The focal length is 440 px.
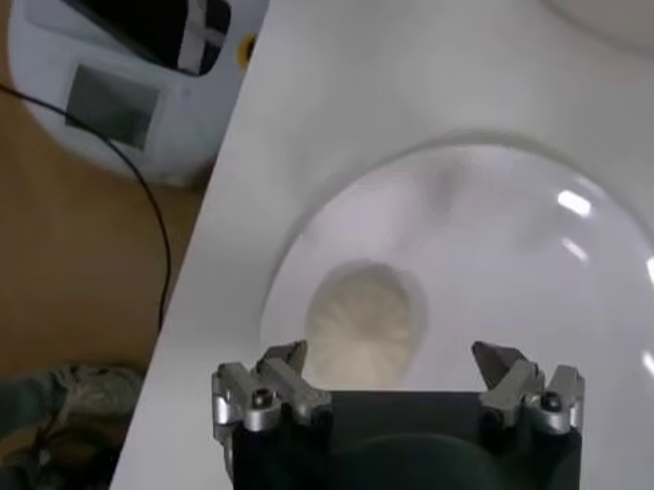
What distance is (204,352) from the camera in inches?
13.35

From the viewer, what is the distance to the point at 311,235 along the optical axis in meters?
0.317

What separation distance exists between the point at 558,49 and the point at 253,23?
27.15 inches

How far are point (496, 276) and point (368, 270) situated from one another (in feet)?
0.323

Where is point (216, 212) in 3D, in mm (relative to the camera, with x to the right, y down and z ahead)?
(-84, -25, 349)

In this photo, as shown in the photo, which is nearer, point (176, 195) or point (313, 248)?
point (313, 248)

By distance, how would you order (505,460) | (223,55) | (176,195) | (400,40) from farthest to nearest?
(176,195) → (223,55) → (400,40) → (505,460)

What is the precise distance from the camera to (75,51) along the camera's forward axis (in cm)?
89.4

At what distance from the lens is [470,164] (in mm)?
317

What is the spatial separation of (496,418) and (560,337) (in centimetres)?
21.4

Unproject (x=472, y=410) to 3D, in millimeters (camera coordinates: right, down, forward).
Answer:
(52, 60, 154)

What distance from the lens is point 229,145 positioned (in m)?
0.353

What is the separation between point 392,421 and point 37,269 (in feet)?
3.971

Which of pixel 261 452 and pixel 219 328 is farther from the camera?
pixel 219 328

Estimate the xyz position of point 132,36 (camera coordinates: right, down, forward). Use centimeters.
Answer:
(-33.3, -35.9, 79.9)

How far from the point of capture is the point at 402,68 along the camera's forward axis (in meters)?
0.351

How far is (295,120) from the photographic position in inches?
13.86

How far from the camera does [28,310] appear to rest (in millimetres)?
1122

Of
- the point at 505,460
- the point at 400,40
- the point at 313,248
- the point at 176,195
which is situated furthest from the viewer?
the point at 176,195

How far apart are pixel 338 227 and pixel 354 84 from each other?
0.393 feet

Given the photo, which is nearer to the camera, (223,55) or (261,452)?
(261,452)

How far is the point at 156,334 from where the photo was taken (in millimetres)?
1100
